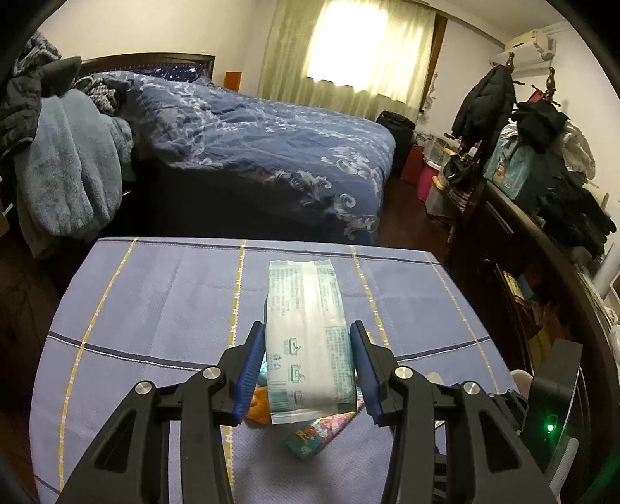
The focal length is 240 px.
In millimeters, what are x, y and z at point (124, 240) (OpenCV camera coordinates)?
(-256, -37, 262)

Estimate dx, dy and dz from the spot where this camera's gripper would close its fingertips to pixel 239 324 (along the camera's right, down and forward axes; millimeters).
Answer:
(-64, 21, 88)

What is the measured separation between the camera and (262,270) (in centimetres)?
28.0

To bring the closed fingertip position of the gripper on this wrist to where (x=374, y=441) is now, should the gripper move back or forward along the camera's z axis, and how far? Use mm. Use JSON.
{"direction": "forward", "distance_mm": 23}

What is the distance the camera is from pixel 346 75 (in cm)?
215.1

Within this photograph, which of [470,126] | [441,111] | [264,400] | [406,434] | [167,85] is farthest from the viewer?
[441,111]

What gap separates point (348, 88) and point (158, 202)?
2779 mm

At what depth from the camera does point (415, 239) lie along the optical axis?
1.526 metres

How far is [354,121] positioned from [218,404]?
1619 mm

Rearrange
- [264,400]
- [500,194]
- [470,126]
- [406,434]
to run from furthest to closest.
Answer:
[470,126] → [500,194] → [264,400] → [406,434]

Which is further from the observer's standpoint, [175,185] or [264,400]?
[175,185]

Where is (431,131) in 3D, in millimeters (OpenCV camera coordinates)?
(1532, -1635, 2236)

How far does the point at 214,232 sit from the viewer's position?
51.8 centimetres

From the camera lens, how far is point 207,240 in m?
0.301

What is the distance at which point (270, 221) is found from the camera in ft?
1.517

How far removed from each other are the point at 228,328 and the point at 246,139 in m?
0.454

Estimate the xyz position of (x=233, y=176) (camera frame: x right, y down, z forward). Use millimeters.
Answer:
(-145, -179, 437)

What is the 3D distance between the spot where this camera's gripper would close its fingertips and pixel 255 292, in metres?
0.135

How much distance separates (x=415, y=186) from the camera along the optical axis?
2443 millimetres

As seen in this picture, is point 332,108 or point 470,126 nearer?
point 470,126

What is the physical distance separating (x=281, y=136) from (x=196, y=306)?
1.597 ft

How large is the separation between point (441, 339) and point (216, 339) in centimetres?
26.0

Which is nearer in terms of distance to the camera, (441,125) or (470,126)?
(470,126)

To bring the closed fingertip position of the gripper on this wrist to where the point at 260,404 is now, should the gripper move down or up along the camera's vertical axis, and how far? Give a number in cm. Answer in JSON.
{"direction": "down", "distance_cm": 6.5}

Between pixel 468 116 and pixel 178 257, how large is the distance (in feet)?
5.565

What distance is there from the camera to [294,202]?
435mm

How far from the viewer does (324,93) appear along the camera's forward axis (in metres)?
2.372
